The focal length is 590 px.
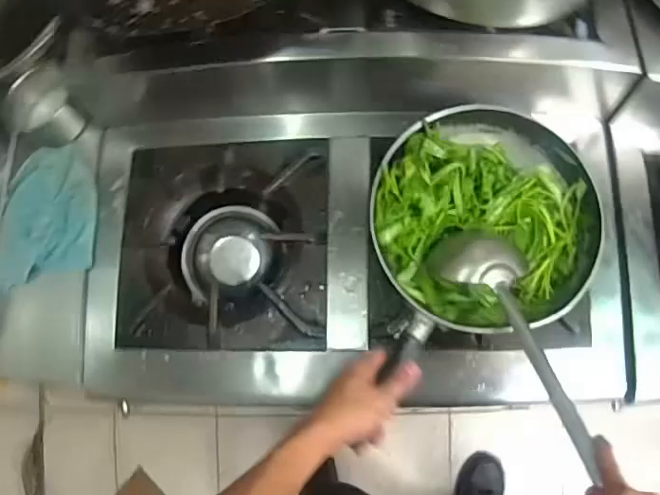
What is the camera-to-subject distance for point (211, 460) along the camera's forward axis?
4.775 feet

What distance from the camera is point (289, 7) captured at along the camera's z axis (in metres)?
0.68

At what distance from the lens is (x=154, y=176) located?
0.82 metres

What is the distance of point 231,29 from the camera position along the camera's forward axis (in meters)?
0.70

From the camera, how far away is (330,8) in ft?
2.25

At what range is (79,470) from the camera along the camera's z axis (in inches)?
57.01

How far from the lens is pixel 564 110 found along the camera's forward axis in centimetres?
81.9

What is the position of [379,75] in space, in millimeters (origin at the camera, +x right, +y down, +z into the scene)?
(71, -257, 839)

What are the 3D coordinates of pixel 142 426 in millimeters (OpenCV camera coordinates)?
(-498, 461, 1430)

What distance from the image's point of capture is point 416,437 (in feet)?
4.57

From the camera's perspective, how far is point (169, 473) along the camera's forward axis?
145.9 cm

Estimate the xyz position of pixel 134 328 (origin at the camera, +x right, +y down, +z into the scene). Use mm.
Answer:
(-269, 106, 763)
